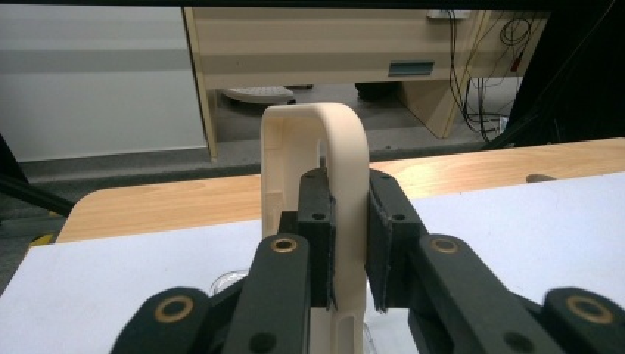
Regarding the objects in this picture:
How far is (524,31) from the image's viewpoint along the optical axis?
1.412m

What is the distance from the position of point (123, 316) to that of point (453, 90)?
5.324 ft

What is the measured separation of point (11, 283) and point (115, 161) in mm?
1290

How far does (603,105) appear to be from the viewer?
1235mm

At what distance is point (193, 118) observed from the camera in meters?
1.317

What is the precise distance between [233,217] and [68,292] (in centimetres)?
14.5

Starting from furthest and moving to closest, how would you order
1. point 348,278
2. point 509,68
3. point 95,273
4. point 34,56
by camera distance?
point 509,68
point 34,56
point 95,273
point 348,278

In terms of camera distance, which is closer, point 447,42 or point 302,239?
point 302,239

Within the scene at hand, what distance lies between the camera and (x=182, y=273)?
254 millimetres

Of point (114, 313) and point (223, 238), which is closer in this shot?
point (114, 313)

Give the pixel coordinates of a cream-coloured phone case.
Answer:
[325, 148]

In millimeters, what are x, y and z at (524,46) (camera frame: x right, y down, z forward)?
(967, -598, 1457)

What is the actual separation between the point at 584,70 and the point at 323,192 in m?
1.496

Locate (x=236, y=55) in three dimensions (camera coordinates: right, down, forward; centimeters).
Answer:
(-29.6, -46.6, 122.5)

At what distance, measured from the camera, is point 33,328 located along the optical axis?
216mm

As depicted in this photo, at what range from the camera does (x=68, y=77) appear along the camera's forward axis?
3.654 ft

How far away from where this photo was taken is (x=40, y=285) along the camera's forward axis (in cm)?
24.0

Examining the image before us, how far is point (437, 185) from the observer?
39.5 centimetres
